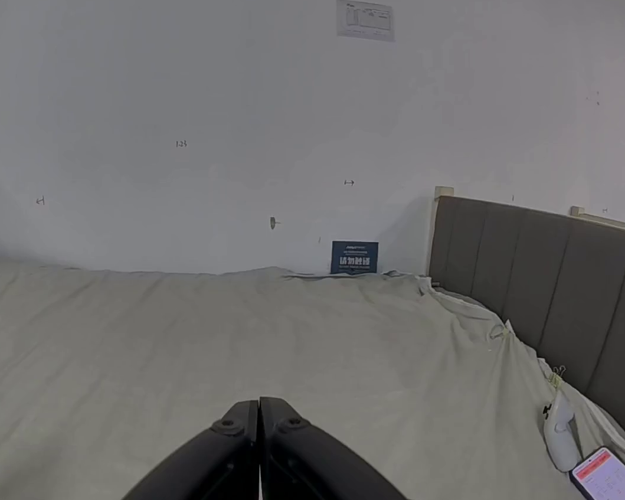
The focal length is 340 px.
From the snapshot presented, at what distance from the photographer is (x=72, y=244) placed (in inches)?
43.75

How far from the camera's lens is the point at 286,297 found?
0.910m

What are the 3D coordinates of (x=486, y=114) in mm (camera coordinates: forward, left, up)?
(1198, -720, 543)

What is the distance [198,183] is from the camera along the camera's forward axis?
1.134 metres

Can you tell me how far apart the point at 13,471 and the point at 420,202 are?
4.412 ft

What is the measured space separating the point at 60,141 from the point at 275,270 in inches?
39.55

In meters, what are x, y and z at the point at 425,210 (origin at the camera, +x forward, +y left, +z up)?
(1.249, -0.435, 0.151)

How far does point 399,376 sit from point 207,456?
0.537m

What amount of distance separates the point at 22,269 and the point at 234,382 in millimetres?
1056

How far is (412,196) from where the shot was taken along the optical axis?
1.233 meters

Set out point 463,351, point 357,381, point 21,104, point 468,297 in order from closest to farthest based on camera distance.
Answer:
point 357,381
point 463,351
point 468,297
point 21,104

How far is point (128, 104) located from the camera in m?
1.039

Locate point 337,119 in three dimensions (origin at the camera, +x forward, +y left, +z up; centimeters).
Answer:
(114.5, -9.7, 46.4)

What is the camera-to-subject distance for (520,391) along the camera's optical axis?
478 mm

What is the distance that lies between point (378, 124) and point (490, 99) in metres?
0.527

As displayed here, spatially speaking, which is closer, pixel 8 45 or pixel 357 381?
pixel 357 381

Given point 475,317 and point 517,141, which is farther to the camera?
point 517,141

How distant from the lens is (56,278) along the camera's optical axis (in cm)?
90.3

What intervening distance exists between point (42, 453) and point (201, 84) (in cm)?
116.5

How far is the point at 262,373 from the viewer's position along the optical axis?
54.1 centimetres

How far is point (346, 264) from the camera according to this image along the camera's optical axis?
1253mm

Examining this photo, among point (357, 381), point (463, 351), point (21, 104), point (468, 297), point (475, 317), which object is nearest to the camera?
point (357, 381)

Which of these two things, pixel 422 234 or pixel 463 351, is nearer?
pixel 463 351
